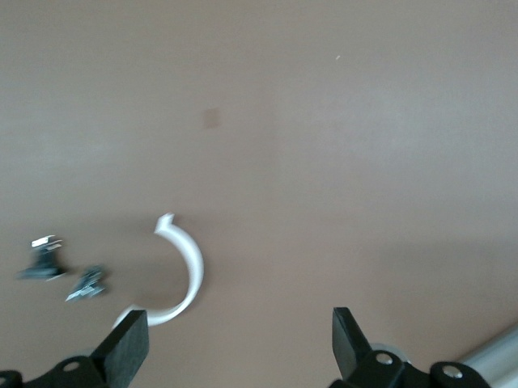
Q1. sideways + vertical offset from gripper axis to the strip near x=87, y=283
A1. 26.6 cm to the left, 10.3 cm down

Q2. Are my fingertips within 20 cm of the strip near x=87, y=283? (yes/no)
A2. No

